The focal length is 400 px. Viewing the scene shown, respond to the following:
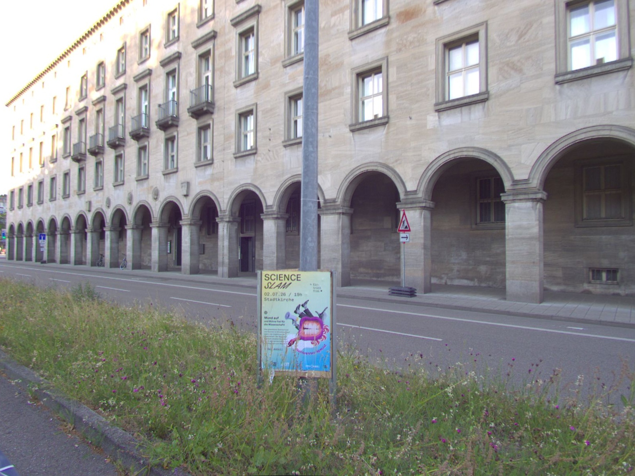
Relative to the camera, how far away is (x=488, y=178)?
16966 mm

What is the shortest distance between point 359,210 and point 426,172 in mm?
6091

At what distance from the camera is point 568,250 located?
49.5 ft

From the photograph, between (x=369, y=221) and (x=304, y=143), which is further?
(x=369, y=221)

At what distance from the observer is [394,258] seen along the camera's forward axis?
63.0 feet

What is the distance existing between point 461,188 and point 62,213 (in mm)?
36163

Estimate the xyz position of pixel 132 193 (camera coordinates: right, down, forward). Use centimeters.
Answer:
(-1353, -317, 2805)

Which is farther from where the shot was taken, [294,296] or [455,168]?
[455,168]

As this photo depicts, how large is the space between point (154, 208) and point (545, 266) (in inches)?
894

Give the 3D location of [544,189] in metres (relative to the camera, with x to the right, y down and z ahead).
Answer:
(6.83, -1.41, 12.55)

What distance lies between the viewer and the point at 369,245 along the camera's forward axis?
2002cm

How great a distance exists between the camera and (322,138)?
12.1ft

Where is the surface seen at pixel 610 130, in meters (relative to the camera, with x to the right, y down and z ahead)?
(8.06, -2.88, 11.57)

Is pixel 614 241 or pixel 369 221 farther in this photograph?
pixel 369 221

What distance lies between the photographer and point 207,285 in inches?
773

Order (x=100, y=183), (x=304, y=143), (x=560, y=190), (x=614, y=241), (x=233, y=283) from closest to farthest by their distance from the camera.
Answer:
(x=304, y=143), (x=614, y=241), (x=560, y=190), (x=233, y=283), (x=100, y=183)

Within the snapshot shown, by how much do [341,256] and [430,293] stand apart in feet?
12.7

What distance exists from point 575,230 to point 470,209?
3682 mm

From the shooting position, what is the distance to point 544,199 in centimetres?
1285

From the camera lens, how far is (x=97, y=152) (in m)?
30.9

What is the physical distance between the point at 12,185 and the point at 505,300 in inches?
2233

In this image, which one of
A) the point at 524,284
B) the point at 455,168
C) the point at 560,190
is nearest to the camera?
the point at 524,284

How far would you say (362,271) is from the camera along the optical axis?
2024 centimetres
